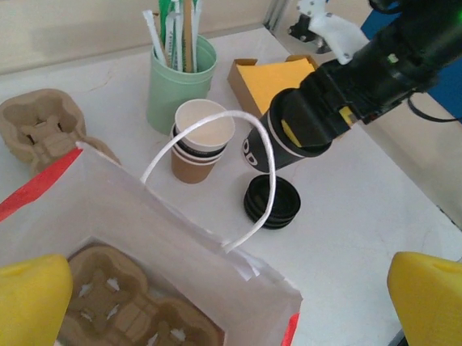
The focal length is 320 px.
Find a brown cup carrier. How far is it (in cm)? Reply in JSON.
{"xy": [40, 123], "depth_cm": 49.7}
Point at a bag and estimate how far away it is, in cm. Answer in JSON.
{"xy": [83, 200], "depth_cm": 31.1}
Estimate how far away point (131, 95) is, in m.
0.625
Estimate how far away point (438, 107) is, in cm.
66.0
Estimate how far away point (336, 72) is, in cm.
28.8
